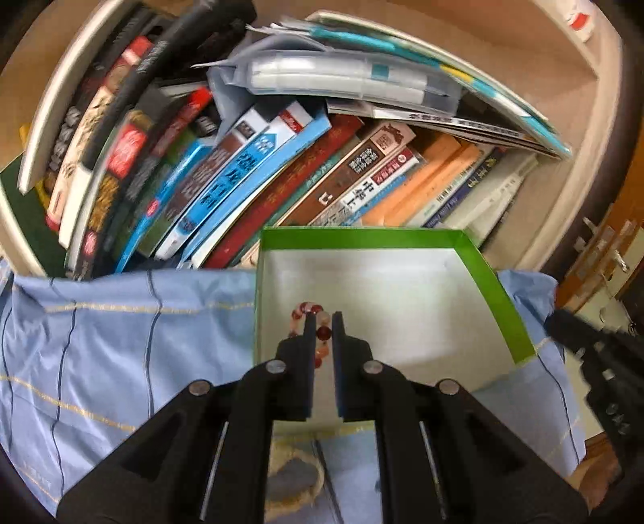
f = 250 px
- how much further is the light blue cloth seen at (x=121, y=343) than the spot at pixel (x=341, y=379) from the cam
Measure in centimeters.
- It's 14 centimetres farther away.
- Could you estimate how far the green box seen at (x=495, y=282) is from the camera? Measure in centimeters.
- Looks like 25 centimetres.
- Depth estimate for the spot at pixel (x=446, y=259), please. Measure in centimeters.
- Close to 34 centimetres.
